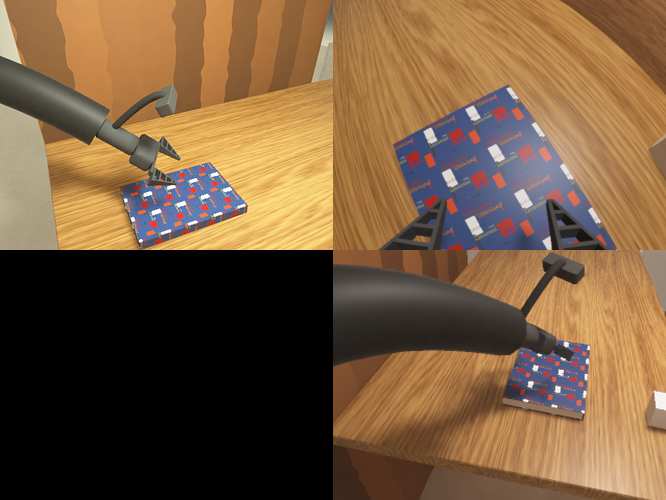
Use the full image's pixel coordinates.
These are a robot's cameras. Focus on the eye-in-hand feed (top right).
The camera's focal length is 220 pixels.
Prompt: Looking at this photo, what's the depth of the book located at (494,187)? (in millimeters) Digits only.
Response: 211

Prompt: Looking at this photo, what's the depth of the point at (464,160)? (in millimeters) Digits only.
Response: 225

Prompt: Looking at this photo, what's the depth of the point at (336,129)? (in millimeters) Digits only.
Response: 273

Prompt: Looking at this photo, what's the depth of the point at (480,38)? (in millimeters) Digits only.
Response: 332

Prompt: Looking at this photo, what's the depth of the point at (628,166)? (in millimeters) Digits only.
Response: 233

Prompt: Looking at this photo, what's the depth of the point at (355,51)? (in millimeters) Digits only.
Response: 347

